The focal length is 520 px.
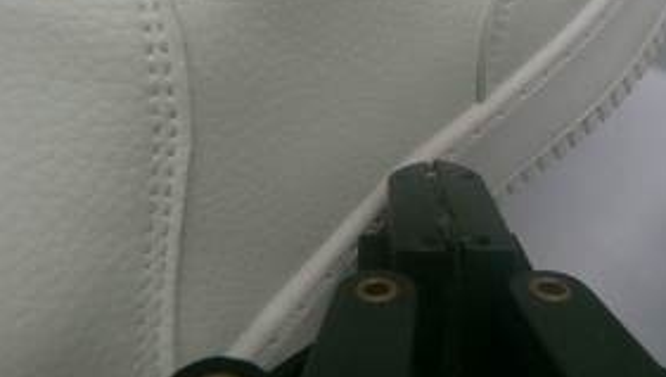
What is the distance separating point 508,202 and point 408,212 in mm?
110

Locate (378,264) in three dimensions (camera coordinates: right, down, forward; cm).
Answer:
(0.8, 1.3, 8.7)

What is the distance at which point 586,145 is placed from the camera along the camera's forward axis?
195mm

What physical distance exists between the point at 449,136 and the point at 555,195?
87 mm

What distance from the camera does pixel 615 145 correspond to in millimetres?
194

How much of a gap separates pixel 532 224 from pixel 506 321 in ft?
0.393

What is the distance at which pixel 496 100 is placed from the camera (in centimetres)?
12.5

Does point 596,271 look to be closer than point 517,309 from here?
No

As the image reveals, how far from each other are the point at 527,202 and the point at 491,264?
120 mm

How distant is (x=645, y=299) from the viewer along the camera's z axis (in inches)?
6.48

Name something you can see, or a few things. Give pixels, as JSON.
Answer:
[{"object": "white sneaker", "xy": [276, 93]}]

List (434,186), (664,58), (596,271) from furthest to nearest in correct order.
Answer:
1. (664,58)
2. (596,271)
3. (434,186)

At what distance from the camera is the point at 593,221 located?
179 mm

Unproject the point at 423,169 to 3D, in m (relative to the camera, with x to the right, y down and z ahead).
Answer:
(0.019, -0.004, 0.108)

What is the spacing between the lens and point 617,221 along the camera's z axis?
0.179 m

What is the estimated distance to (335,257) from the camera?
0.338 ft

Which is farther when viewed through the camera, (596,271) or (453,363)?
(596,271)

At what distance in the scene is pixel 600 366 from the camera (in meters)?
0.054
